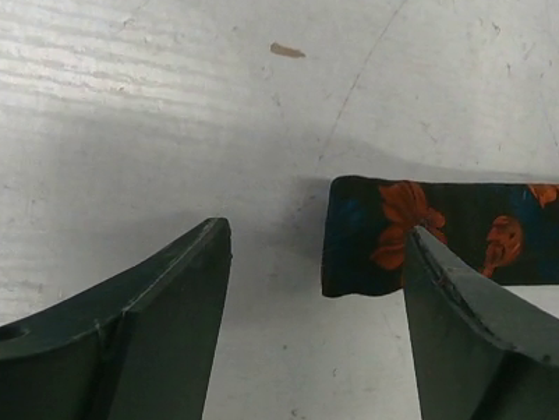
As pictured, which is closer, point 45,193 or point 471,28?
point 45,193

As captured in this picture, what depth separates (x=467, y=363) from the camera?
7.7cm

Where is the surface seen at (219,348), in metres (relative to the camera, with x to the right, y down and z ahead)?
(-0.020, 0.046, 0.191)

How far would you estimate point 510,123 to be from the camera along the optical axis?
21.8 centimetres

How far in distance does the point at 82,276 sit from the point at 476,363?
13.3 centimetres

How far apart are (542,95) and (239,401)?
17.2cm

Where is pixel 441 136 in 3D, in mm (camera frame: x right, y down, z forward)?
(63, -29, 208)

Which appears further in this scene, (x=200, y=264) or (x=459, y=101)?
(x=459, y=101)

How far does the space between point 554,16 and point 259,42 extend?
0.132m

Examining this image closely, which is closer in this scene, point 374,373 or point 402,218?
point 402,218

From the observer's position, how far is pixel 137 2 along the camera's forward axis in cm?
16.8

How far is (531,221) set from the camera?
8.19 inches

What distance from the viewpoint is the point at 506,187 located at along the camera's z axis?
20.5cm

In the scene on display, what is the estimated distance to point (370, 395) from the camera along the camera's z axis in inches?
8.37

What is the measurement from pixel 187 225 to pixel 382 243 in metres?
0.063

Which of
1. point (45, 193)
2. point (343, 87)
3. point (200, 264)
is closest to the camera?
point (200, 264)

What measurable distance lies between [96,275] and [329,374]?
0.090m

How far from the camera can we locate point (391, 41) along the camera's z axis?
0.196 m

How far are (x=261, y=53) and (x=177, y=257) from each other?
0.302ft

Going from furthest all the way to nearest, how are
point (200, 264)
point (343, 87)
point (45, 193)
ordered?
point (343, 87), point (45, 193), point (200, 264)

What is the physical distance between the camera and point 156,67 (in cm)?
17.3

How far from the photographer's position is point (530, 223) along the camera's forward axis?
208 mm

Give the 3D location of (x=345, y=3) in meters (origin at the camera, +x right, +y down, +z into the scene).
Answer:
(0.023, -0.073, 0.189)
